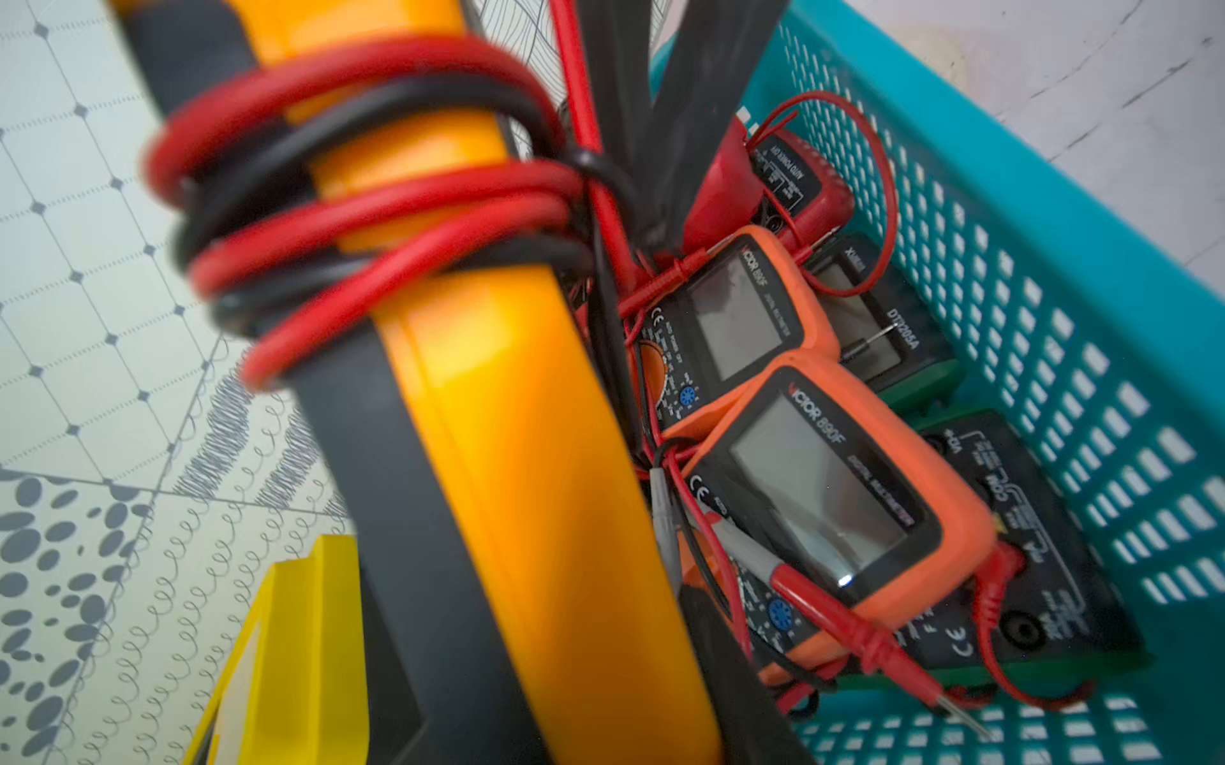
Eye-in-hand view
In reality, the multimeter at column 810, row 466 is 0.056 m wide.
